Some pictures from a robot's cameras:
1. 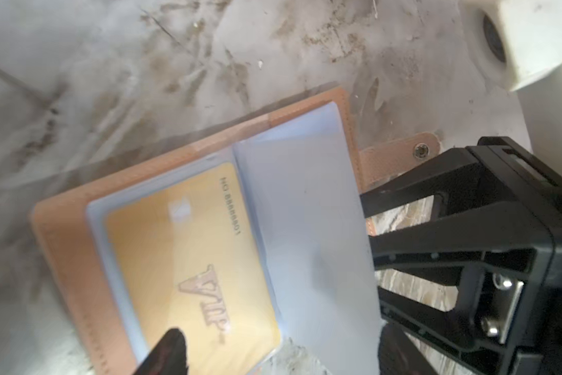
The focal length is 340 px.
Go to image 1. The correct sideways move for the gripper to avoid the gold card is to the right.
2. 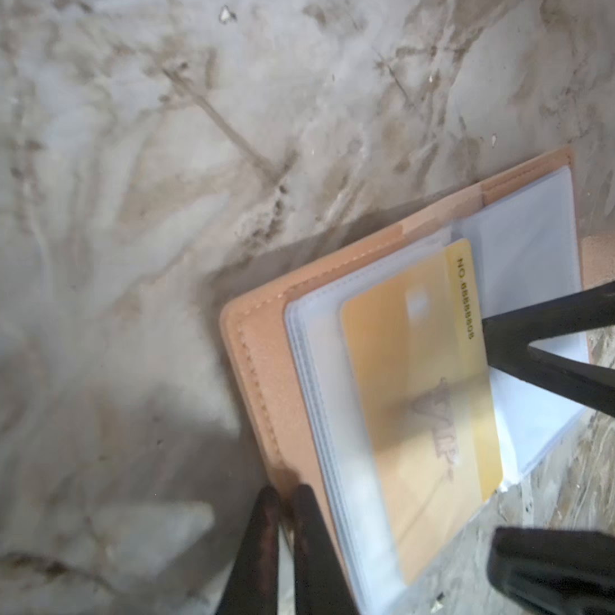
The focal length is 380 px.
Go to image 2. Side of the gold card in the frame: right.
